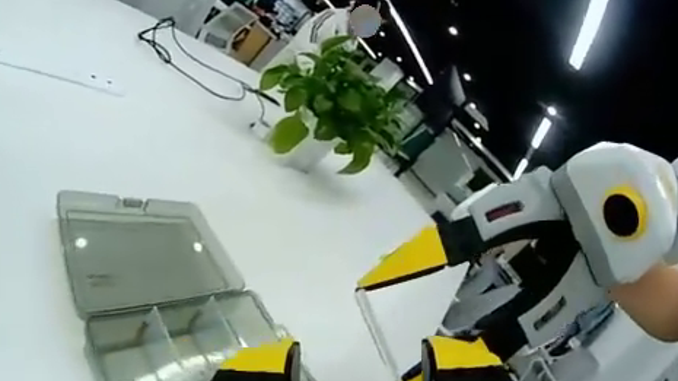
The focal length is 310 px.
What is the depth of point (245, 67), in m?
1.084
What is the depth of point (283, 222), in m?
0.484
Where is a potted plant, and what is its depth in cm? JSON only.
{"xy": [337, 104], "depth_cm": 61.5}
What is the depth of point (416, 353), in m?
0.476
